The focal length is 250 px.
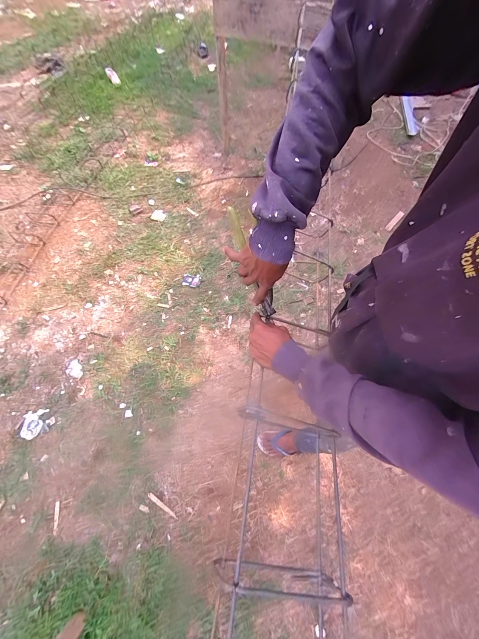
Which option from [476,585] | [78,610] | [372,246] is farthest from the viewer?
[372,246]

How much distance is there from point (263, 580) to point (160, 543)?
39.4 cm

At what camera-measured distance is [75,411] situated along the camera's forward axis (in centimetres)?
116.2

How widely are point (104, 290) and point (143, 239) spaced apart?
1.479 feet

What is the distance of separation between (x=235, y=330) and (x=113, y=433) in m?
0.760

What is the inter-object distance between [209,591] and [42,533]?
26.58 inches

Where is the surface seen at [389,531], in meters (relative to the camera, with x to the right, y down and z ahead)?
(0.605, 0.853, 0.988)

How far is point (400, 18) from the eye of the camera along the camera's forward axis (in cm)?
20.9

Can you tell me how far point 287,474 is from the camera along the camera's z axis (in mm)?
1047

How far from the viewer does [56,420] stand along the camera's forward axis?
1.140m

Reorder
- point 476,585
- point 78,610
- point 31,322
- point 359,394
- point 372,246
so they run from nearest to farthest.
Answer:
point 359,394 < point 78,610 < point 476,585 < point 31,322 < point 372,246

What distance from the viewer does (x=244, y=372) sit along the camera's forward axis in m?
1.230

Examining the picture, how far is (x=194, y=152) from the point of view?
2.304 meters

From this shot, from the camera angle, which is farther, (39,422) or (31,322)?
(31,322)

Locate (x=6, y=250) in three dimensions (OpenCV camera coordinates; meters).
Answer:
(-1.544, -0.455, 1.627)

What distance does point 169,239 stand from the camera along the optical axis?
1.680m

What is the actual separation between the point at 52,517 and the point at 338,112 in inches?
59.23

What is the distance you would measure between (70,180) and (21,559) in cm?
229.7

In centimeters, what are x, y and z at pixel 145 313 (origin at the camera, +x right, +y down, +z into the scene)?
(-54.8, -3.6, 142.7)

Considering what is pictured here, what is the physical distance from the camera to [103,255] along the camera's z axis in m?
1.606

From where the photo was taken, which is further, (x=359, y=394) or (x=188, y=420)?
(x=188, y=420)

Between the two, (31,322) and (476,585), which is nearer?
(476,585)

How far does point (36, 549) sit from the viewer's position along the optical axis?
0.927 m
